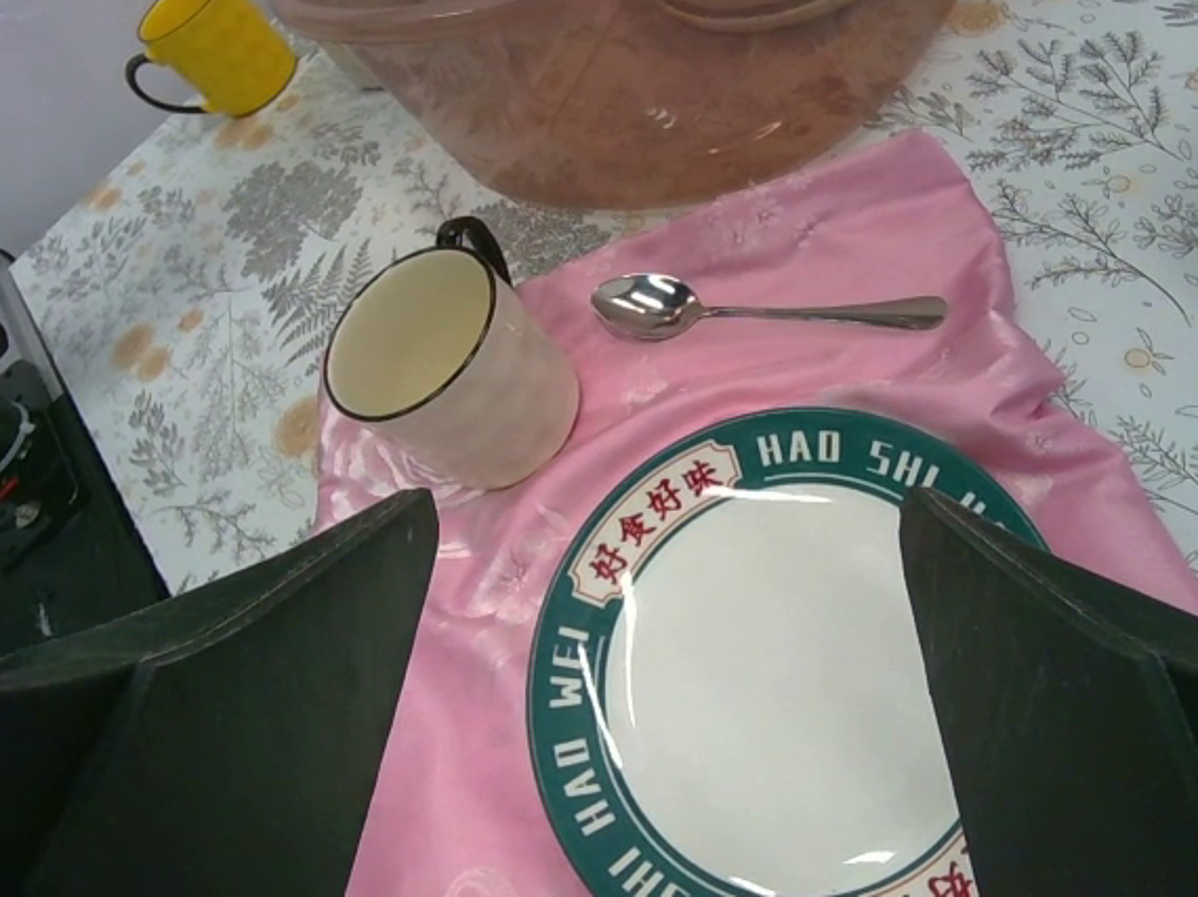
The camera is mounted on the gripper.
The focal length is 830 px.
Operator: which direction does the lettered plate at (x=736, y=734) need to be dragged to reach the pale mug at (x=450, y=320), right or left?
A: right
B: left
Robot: B
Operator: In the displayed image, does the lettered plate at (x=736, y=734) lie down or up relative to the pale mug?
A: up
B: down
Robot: B
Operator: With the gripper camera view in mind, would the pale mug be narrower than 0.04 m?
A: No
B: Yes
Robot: A
